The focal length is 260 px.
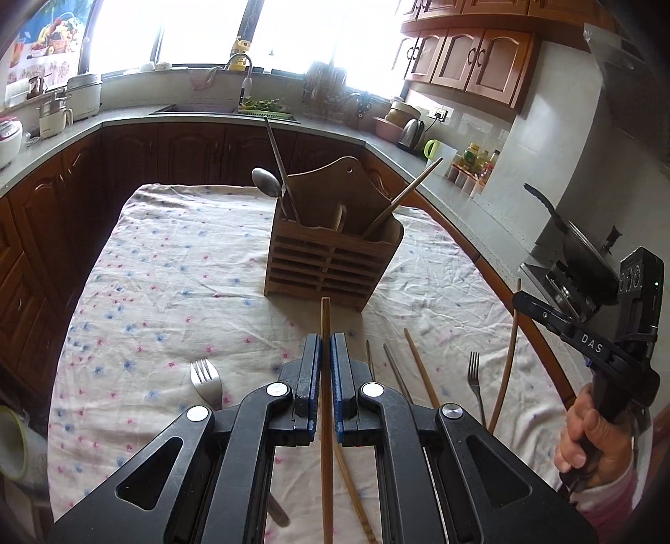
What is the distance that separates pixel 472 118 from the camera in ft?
3.656

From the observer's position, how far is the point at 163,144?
97.8 centimetres

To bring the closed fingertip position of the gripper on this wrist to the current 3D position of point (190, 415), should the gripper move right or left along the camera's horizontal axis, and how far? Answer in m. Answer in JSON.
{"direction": "left", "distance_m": 0.037}

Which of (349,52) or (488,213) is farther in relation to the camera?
(349,52)

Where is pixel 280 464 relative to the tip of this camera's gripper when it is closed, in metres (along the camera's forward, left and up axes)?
(0.057, 0.038, -0.138)

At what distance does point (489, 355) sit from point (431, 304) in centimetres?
14.3

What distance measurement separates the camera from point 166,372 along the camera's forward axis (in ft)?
0.717

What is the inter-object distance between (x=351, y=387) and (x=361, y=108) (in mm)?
1752

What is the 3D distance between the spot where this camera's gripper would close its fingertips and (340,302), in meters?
0.226

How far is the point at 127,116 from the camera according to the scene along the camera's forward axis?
0.848 meters

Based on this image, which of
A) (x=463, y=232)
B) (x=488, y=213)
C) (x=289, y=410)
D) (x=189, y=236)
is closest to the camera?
(x=289, y=410)

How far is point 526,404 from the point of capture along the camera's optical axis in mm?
289

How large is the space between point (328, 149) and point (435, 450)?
4.467ft

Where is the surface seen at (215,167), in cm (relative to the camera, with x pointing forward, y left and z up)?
(115.4, 54.2, 54.6)

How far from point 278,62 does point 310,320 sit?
73.16 inches

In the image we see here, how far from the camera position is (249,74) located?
46.24 inches

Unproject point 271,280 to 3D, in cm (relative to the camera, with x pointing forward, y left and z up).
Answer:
(32.4, 6.5, -0.7)

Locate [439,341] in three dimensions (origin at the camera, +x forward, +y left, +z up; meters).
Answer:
(0.358, -0.178, -0.102)

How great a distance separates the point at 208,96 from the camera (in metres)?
1.258

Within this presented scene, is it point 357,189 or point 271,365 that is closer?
point 271,365

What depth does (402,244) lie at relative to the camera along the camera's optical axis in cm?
55.2

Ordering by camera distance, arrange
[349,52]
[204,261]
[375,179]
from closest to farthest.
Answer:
[204,261]
[375,179]
[349,52]

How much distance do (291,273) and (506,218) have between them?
0.913 metres

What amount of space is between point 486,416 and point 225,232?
500 millimetres

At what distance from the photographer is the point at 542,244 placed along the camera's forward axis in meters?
0.674

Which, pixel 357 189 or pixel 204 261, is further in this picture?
pixel 204 261

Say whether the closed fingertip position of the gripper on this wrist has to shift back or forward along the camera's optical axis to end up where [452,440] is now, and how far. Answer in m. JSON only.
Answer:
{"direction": "back", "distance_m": 0.080}
